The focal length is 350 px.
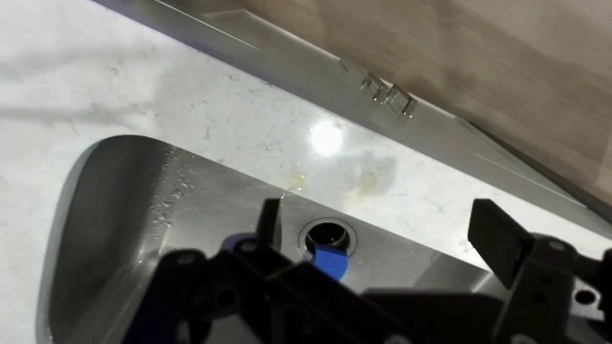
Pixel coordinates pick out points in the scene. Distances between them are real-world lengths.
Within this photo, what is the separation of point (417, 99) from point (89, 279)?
105.9 cm

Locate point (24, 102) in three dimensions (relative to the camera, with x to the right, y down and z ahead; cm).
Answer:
(-26.1, -6.5, 32.3)

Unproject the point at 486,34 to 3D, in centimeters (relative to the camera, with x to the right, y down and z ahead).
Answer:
(61.3, -47.8, 121.0)

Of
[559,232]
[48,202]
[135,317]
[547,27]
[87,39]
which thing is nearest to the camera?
[135,317]

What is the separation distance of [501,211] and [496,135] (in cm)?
141.4

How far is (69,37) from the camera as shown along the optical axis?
0.30 m

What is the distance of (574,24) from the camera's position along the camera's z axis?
47.29 inches

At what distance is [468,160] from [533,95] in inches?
45.47

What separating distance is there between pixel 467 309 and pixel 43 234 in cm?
44.4

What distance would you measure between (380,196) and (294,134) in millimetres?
115

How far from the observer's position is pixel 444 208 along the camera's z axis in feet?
1.25

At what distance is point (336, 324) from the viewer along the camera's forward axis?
2.97 inches

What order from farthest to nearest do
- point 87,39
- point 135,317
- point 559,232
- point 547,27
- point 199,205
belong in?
point 547,27
point 199,205
point 559,232
point 87,39
point 135,317

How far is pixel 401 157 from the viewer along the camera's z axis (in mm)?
354

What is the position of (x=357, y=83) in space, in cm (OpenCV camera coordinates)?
(11.0, -20.1, 78.2)

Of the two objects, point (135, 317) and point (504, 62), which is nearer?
point (135, 317)

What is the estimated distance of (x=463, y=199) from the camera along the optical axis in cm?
37.6

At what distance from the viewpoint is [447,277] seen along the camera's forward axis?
745mm

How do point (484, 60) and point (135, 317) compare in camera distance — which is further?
point (484, 60)

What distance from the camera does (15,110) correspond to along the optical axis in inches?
12.83

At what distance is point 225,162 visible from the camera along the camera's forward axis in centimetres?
35.4

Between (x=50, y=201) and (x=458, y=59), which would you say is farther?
(x=458, y=59)

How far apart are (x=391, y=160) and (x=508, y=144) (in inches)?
49.86
